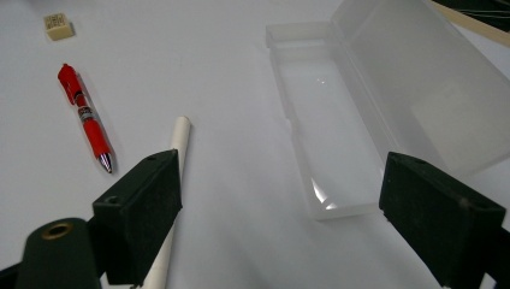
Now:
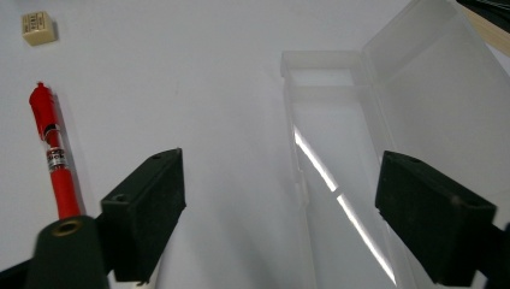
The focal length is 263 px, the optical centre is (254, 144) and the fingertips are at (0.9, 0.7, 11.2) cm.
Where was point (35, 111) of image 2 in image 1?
[63, 83]
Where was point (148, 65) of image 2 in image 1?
[154, 47]
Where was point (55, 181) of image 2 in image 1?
[87, 129]
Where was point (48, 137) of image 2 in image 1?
[77, 100]
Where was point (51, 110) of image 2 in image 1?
[77, 81]
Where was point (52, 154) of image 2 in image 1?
[83, 110]
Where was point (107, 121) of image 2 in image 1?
[125, 88]
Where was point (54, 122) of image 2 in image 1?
[81, 89]
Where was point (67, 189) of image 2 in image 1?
[99, 134]
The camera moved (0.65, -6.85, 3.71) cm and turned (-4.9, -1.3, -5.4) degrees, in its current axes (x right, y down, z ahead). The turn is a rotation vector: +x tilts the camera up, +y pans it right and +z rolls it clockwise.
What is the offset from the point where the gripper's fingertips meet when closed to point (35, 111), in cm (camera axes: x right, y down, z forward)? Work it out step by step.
In image 1: (63, 83)
Lens distortion: small
With the camera's turn undone = (63, 83) rotated by (4.9, 1.3, 5.4) degrees = (75, 42)
Disparity in y = 42 - 111 = -69 px
Pixels from centre = 42 - 144 = -102 px
Depth = (focal length * move down - pixels from centre * move ahead) / disparity = (263 * (-6.85) - (-102) * 3.71) / (-69) = (-1801.55 - (-378.42)) / (-69) = -1423.13 / (-69) = 20.6 cm
Right of the camera ~ -17.4 cm
Down from the camera ~ -2.6 cm
Offset = (right, down, depth) - fingertips = (-17.4, -2.6, 20.6) - (0.9, 0.7, 11.2) = (-18.3, -3.3, 9.4) cm
If I closed now, would that point be between the fingertips? no
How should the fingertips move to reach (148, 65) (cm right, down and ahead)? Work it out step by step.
In image 1: (154, 47)
Lens distortion: small
With the camera's turn undone = (154, 47) rotated by (4.9, 1.3, 5.4) degrees = (168, 12)
Disparity in y = 12 - 65 = -53 px
Pixels from centre = 12 - 144 = -132 px
Depth = (focal length * move down - pixels from centre * move ahead) / disparity = (263 * (-6.85) - (-132) * 3.71) / (-53) = (-1801.55 - (-489.72)) / (-53) = -1311.83 / (-53) = 24.8 cm
Right of the camera ~ -10.1 cm
Down from the camera ~ -7.5 cm
Offset = (right, down, depth) - fingertips = (-10.1, -7.5, 24.8) - (0.9, 0.7, 11.2) = (-11.0, -8.2, 13.6) cm
If I closed now, would that point be between the fingertips? no
